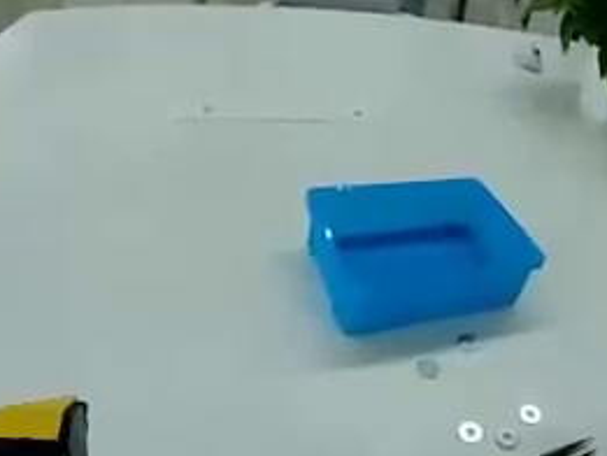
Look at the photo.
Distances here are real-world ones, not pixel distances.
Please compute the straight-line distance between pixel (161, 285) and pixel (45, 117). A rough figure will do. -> 0.35 metres
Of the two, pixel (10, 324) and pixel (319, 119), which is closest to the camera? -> pixel (10, 324)
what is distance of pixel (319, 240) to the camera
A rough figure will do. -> 0.37 metres
